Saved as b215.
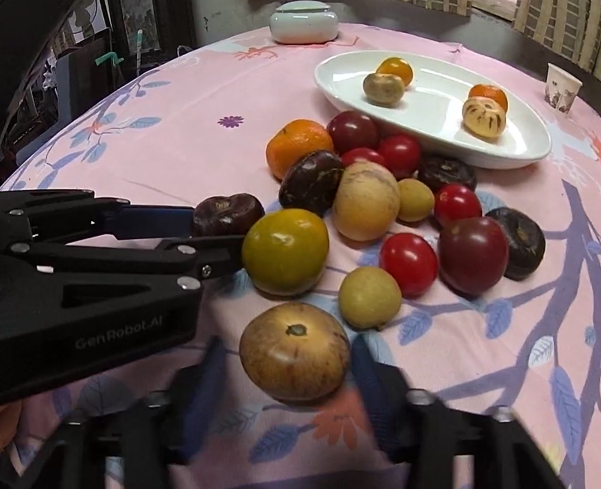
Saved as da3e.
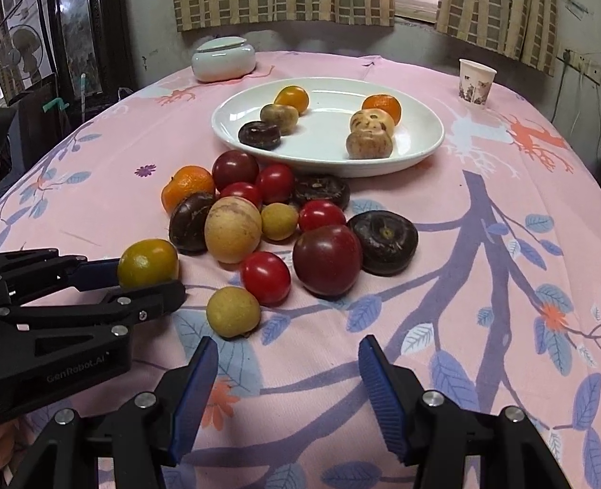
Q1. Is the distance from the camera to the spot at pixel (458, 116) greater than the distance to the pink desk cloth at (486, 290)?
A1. Yes.

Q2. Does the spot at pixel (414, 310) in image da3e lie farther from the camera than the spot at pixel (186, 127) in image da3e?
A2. No.

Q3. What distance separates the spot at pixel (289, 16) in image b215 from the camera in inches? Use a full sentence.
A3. Looking through the camera, the spot at pixel (289, 16) in image b215 is about 17.2 inches away.

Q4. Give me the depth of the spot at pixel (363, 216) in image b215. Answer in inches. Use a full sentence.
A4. The estimated depth of the spot at pixel (363, 216) in image b215 from the camera is 5.6 inches.

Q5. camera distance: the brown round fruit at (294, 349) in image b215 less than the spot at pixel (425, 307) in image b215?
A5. Yes.

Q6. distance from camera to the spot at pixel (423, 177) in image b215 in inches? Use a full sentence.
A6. From where the picture was taken, the spot at pixel (423, 177) in image b215 is about 7.1 inches away.

